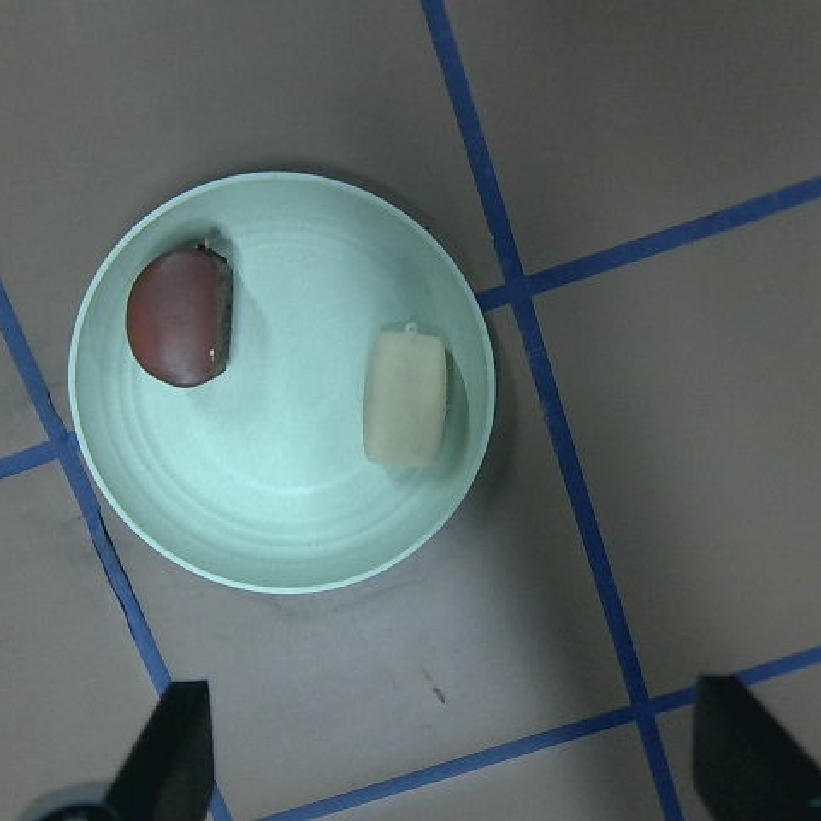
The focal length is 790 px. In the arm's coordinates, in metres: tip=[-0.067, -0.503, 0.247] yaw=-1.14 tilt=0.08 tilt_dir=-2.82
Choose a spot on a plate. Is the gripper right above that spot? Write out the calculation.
Plate: at (238, 474)
Going straight down, the gripper lands at: (417, 453)
Error right in the picture ≈ -0.090 m
Error up in the picture ≈ -0.019 m
Picture right, in the arm's axes = (cos(yaw), sin(yaw)) = (cos(-1.14), sin(-1.14)) = (0.418, -0.909)
Picture up, in the arm's axes = (-sin(yaw), cos(yaw)) = (0.909, 0.418)
Move = error right × picture right + error up × picture up = -0.090 × (0.418, -0.909) + (-0.019) × (0.909, 0.418) = (-0.055, 0.074) m
New position = tip + move = (-0.067, -0.503) + (-0.055, 0.074) = (-0.122, -0.429) m
Length of the move = √((-0.055)² + 0.074²) = 0.092 m
Lined up (within 0.02 m)? 0.092 ≥ 0.02, so no
